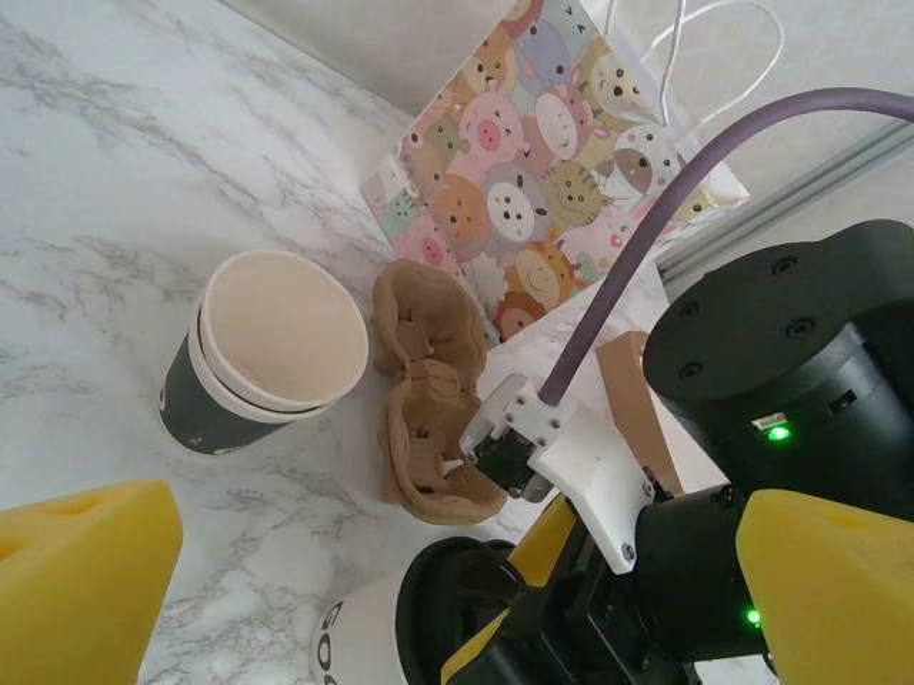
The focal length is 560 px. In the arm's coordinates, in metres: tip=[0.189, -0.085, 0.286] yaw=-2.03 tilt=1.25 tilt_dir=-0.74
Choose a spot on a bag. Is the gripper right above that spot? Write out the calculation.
Bag: at (519, 184)
Spot straight below the gripper: (94, 654)
Error right in the picture ≈ 0.156 m
Error up in the picture ≈ 0.330 m
Picture right, in the arm's axes = (cos(yaw), sin(yaw)) = (cos(-2.03), sin(-2.03)) = (-0.443, -0.896)
Picture up, in the arm's axes = (-sin(yaw), cos(yaw)) = (0.896, -0.443)
Move = error right · picture right + error up · picture up = 0.156 · (-0.443, -0.896) + 0.330 · (0.896, -0.443) = (0.227, -0.286) m
Target = tip + move = (0.189, -0.085) + (0.227, -0.286) = (0.416, -0.371) m
Distance to move = √(0.227² + (-0.286)²) = 0.365 m
Lined up (within 0.02 m)? 0.365 ≥ 0.02, so no
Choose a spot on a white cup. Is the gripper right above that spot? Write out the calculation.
White cup: at (283, 336)
Spot straight below the gripper: (94, 654)
Error right in the picture ≈ 0.028 m
Error up in the picture ≈ 0.163 m
Picture right, in the arm's axes = (cos(yaw), sin(yaw)) = (cos(-2.03), sin(-2.03)) = (-0.443, -0.896)
Picture up, in the arm's axes = (-sin(yaw), cos(yaw)) = (0.896, -0.443)
Move = error right · picture right + error up · picture up = 0.028 · (-0.443, -0.896) + 0.163 · (0.896, -0.443) = (0.134, -0.097) m
Target = tip + move = (0.189, -0.085) + (0.134, -0.097) = (0.323, -0.182) m
Distance to move = √(0.134² + (-0.097)²) = 0.165 m
Lined up (within 0.02 m)? 0.165 ≥ 0.02, so no
